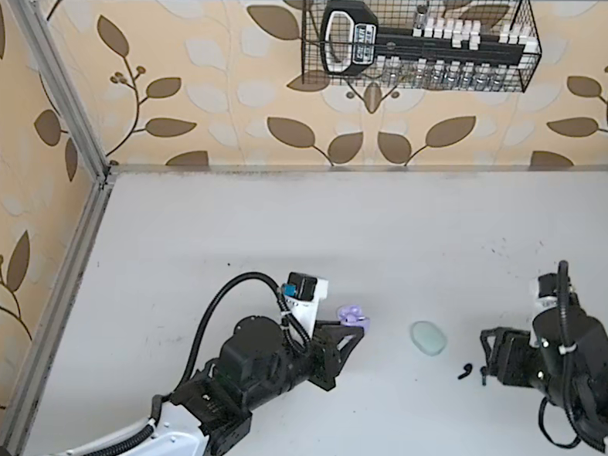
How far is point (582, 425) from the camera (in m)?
0.575
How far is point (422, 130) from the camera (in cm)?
118.7
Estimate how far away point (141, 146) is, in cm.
121.9
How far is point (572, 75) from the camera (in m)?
1.082
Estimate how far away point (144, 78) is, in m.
1.090
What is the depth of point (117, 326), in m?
0.998
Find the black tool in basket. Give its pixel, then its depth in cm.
(353, 39), 84.7 cm
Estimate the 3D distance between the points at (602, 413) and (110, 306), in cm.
81.1
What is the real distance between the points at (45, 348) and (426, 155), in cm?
83.4
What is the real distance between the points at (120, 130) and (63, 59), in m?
0.181
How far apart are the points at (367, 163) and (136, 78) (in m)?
0.502
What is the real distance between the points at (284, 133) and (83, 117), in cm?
40.8
